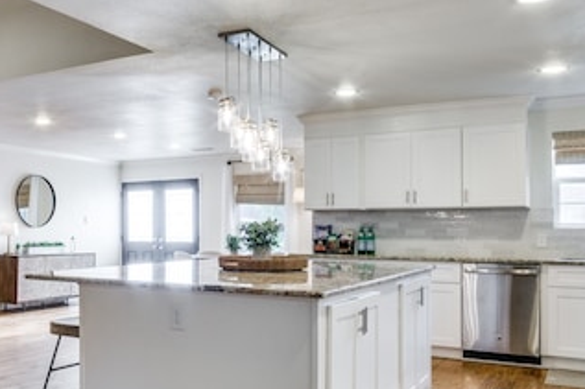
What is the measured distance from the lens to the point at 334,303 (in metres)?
2.91

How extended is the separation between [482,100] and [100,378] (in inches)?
173

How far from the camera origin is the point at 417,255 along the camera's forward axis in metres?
6.47

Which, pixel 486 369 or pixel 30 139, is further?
pixel 30 139

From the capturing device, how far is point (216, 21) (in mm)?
3545

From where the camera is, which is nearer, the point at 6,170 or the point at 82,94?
the point at 82,94

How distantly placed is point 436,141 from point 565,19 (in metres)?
2.41

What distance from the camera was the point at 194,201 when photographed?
395 inches

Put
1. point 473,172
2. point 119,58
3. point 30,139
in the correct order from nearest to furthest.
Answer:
point 119,58, point 473,172, point 30,139

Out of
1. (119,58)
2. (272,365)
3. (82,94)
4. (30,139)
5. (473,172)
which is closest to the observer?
(272,365)

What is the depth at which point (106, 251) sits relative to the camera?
10.3 metres

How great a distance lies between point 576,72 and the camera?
5.27 m

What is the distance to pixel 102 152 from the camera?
9.21 metres

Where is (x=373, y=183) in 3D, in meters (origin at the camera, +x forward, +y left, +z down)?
(6.47, -0.76, -0.10)

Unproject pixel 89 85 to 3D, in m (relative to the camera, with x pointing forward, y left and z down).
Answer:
(4.85, 1.63, -0.88)

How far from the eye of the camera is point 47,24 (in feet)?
14.3

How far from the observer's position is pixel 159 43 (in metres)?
3.84

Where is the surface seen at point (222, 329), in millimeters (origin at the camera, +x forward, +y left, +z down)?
(2901, 334, 635)

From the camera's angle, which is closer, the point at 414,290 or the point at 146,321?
the point at 146,321

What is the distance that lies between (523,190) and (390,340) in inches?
112

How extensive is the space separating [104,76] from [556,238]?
434 centimetres

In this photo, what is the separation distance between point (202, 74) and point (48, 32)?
1160 millimetres

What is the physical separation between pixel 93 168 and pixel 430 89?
620 centimetres
